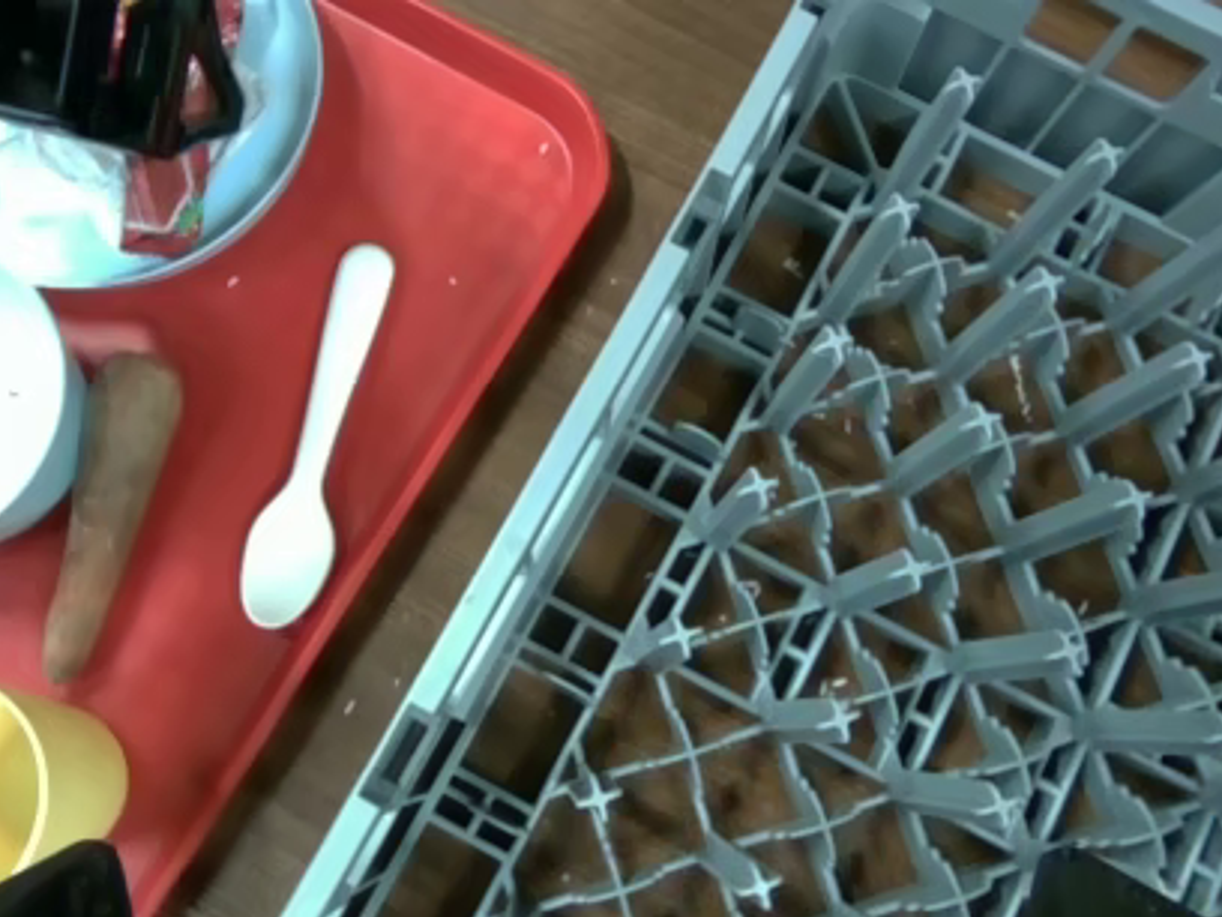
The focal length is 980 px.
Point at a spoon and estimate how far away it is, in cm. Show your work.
Pixel: (292, 537)
Edges: (270, 629), (365, 248)
Size in pixels = √((365 − 270)² + (629 − 248)²) = 393 px
Physical size ≈ 15.7 cm
Distance = focal length × physical size ÷ size in pixels = 980 × 15.7 ÷ 393 = 39.2 cm
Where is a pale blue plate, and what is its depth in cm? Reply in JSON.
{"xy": [58, 253], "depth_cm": 38.8}
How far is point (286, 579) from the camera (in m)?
0.37
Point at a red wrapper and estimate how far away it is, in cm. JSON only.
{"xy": [163, 181], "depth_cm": 35.9}
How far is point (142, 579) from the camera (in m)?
0.37
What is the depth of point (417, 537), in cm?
38.0
